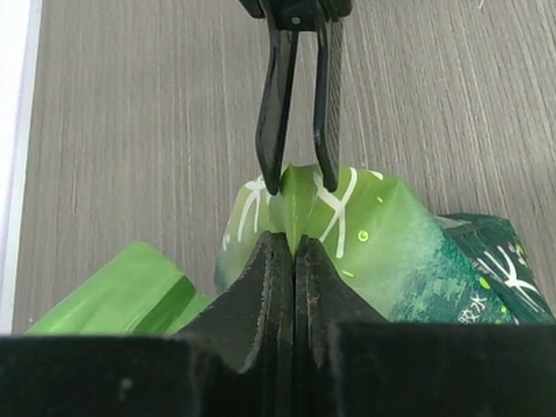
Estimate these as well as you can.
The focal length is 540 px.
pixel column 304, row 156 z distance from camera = 34.9 centimeters
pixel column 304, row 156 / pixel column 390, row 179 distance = 17.2 centimeters
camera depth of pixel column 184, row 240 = 37.6 centimeters
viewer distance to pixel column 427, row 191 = 30.8 centimeters
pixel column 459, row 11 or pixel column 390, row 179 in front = pixel column 390, row 179
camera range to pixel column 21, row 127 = 48.7 centimeters
